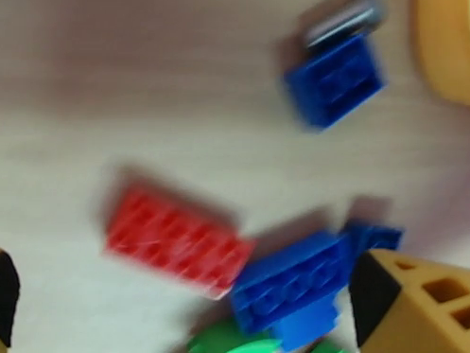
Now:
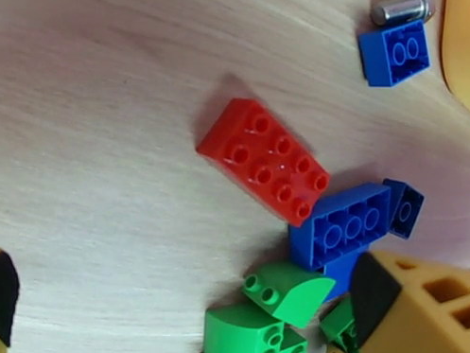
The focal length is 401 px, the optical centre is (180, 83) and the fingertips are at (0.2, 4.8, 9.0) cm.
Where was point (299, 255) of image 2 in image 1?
[236, 320]
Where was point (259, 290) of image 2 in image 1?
out of view
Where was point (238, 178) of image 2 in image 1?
[143, 264]
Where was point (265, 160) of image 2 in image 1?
[161, 246]
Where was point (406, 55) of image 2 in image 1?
[345, 83]
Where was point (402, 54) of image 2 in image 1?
[339, 84]
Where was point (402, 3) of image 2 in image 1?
[339, 16]
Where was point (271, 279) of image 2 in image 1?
[211, 343]
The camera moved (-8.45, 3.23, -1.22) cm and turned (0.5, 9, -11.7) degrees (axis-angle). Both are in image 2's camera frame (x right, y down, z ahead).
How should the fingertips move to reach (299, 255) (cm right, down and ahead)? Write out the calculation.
Same point in image 1: (236, 320)
Lens distortion: small
Corrected for the turn = (236, 320) rotated by (-0.5, -9, 11.7) degrees = (124, 325)
Shift in x = 124 − 299 = -175 px
Pixels from centre = 124 − 180 = -56 px
Depth = (focal length × move right − pixels from centre × move ahead) / shift = (401 × (-8.45) − (-56) × (-1.22)) / (-175) = (-3388.45 − 68.32) / (-175) = -3456.77 / (-175) = 19.8 cm
Right of the camera ≈ 6.6 cm
Down from the camera ≈ 9.5 cm
Offset = (right, down, depth) − fingertips = (6.6, 9.5, 19.8) − (0.2, 4.8, 9.0) = (6.4, 4.7, 10.8) cm
If I closed now, would that point be between the fingertips? no
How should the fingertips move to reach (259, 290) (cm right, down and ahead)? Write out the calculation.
Same point in image 1: out of view, so can't triangulate
Depth by eye ≈ 17.8 cm
Right of the camera ≈ 4.0 cm
Down from the camera ≈ 10.4 cm
Offset = (right, down, depth) − fingertips = (4.0, 10.4, 17.8) − (0.2, 4.8, 9.0) = (3.8, 5.6, 8.8) cm
If I closed now, would that point be between the fingertips? no
